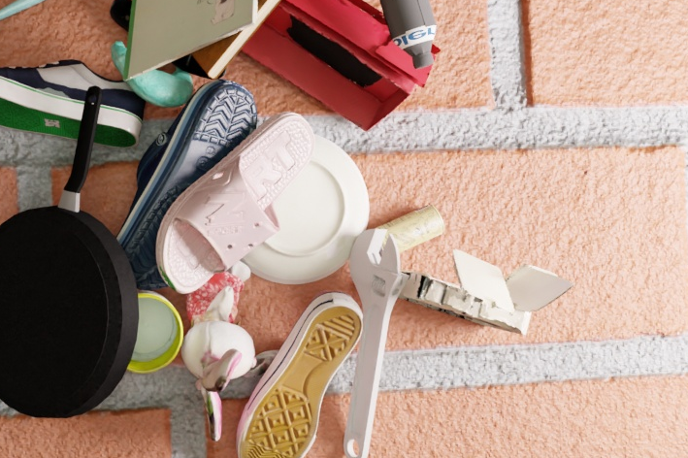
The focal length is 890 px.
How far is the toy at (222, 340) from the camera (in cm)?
97.5
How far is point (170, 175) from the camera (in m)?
0.951
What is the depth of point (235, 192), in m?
0.923
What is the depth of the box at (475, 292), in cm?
97.6
